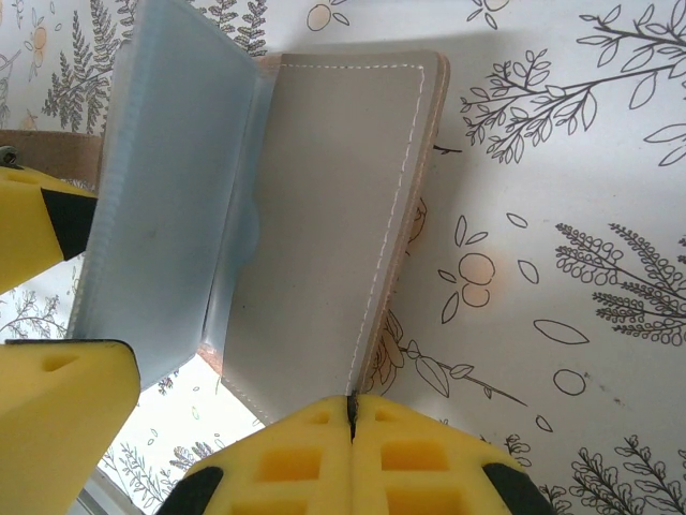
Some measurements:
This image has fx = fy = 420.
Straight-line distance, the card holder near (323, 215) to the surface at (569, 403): 0.071 m.
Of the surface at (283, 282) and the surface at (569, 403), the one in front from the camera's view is the surface at (569, 403).
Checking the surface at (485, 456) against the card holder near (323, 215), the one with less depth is the surface at (485, 456).
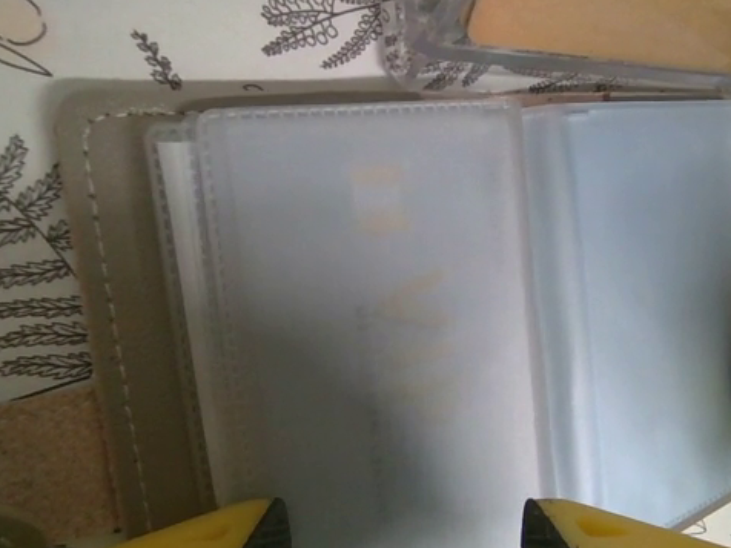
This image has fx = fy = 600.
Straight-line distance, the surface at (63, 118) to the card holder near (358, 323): 0.052 m.
